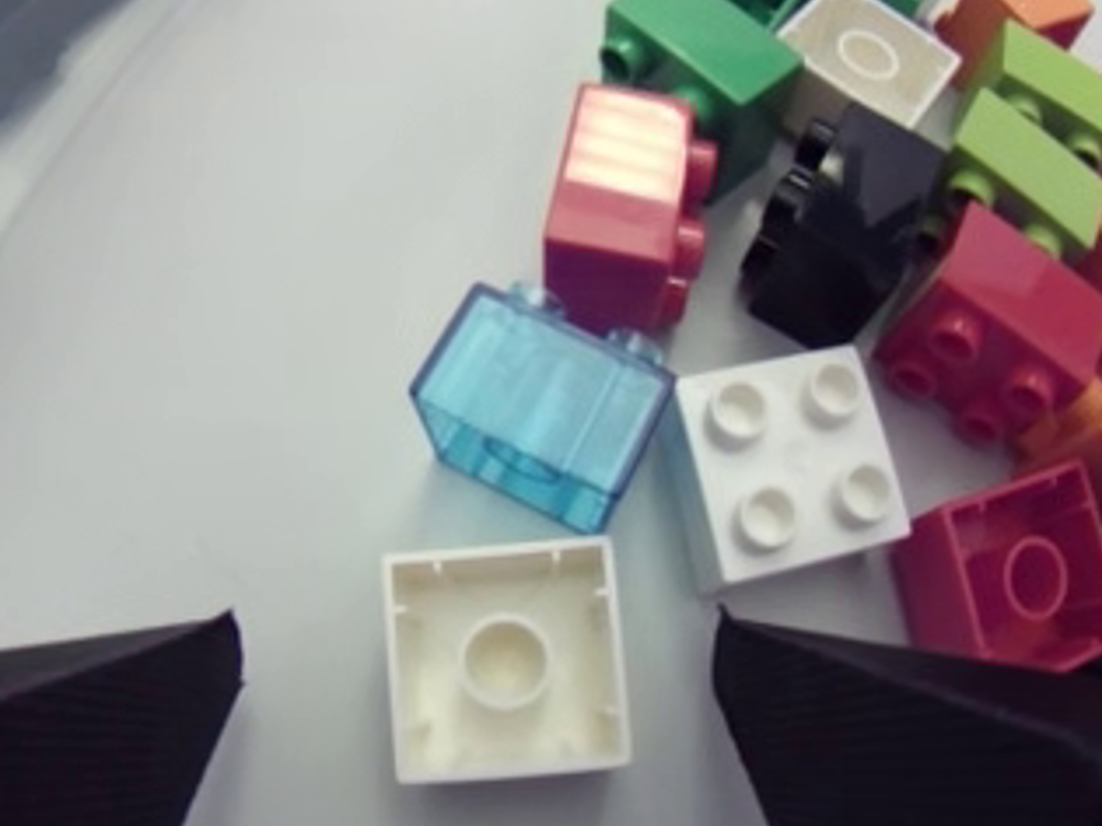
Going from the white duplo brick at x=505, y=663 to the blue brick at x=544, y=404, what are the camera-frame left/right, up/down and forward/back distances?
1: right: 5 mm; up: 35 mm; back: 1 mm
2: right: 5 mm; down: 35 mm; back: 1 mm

1

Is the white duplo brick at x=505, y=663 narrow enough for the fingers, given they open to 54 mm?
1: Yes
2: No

1

